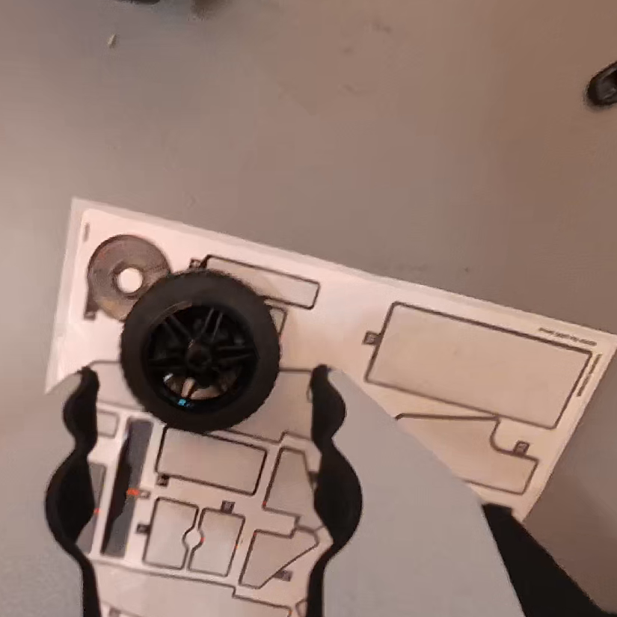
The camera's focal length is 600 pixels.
> i need the depth for point 290,8
Use cm. Reply in plain English.
Point 290,8 lies at roughly 15.9 cm from the camera.
> In this picture, how far from the camera is point 88,103? Use cm. Reply in plain English.
The distance from the camera to point 88,103 is 15.6 cm.
> Camera-to-point 452,207 range? Use cm. Reply in plain English.
Point 452,207 appears at a camera distance of 17.2 cm.
